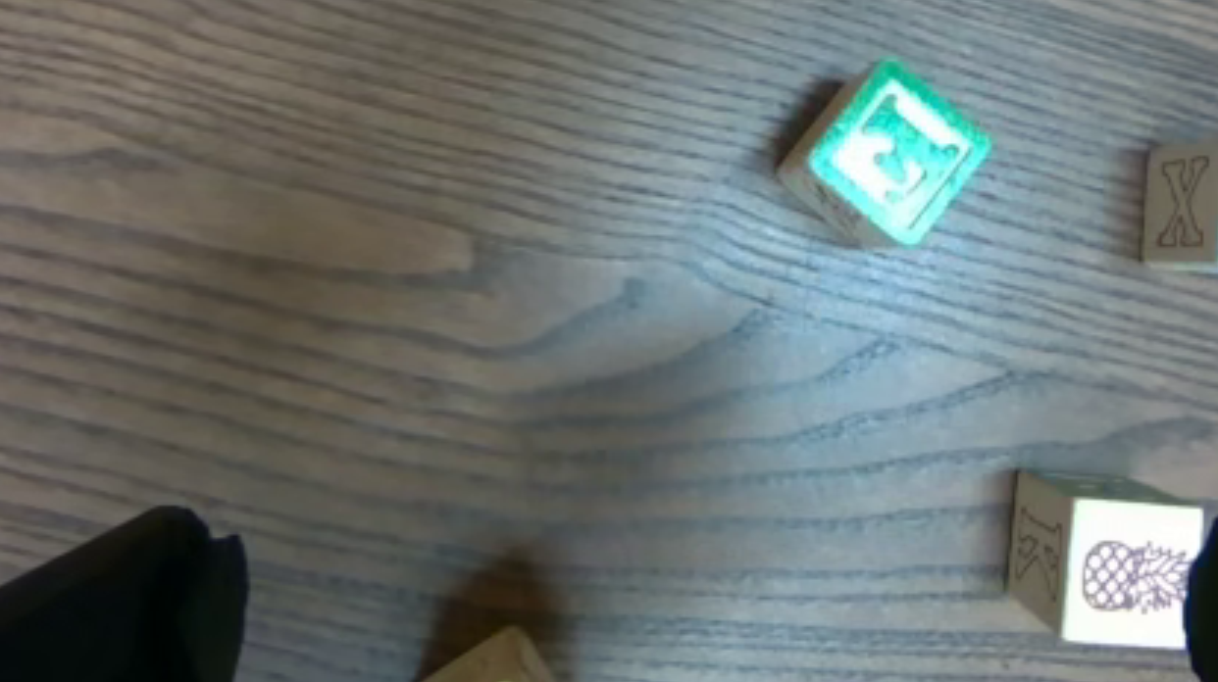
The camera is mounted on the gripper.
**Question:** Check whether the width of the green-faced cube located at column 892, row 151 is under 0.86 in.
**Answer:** No

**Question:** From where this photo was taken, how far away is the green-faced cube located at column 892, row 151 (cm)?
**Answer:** Close to 20.2 cm.

